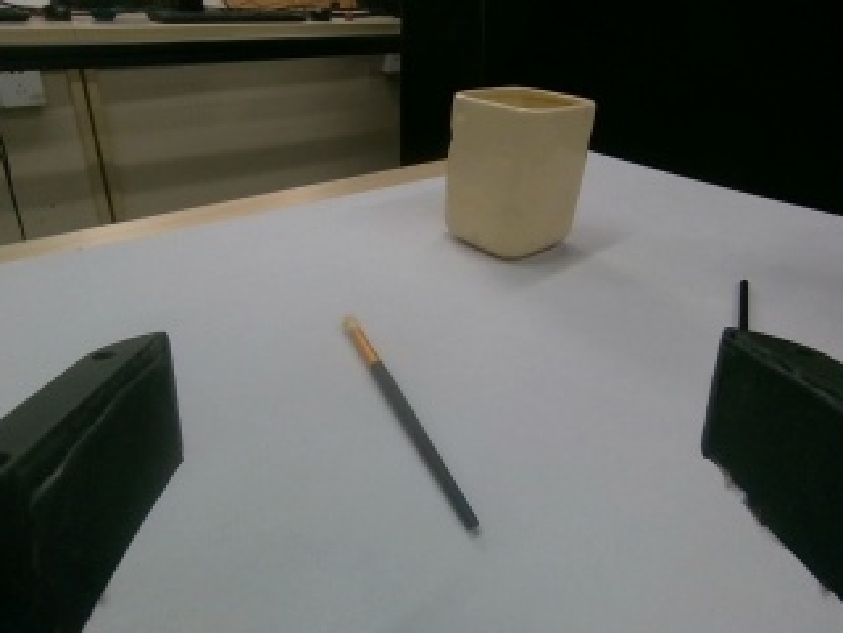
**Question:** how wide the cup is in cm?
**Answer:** 9.7 centimetres.

